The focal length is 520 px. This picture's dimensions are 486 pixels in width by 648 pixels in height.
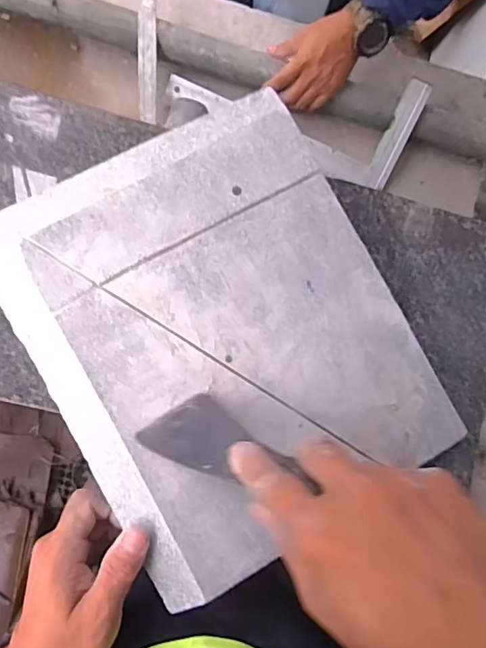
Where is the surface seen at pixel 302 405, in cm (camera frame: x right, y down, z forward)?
(3.9, 5.5, 33.5)

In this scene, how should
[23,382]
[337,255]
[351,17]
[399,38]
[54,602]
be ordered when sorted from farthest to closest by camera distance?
[399,38] > [351,17] > [337,255] > [23,382] > [54,602]

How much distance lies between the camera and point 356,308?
1.150 feet

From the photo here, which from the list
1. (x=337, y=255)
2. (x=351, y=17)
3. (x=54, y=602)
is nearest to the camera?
(x=54, y=602)

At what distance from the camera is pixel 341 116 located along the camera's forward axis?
835 millimetres

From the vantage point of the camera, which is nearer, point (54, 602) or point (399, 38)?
point (54, 602)

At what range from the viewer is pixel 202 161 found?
0.348 m

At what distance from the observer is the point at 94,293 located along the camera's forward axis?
32.2 centimetres

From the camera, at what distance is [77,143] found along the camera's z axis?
353 mm

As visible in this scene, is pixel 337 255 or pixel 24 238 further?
pixel 337 255

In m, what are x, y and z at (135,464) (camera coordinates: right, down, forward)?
(-0.068, 0.089, 0.312)

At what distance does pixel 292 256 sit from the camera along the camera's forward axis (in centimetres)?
35.0

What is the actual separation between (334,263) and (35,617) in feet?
0.960

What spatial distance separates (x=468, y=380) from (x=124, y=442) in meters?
0.248

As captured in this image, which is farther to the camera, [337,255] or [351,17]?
[351,17]

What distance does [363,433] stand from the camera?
340mm

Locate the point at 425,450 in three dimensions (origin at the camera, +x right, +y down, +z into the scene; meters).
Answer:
(0.121, 0.086, 0.344)

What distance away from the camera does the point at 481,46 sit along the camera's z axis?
1549 mm

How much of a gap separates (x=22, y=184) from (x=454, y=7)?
5.600 ft

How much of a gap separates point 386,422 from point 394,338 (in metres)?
0.057

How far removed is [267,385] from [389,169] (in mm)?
612

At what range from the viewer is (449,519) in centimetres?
22.4

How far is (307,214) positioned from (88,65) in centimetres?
60.4
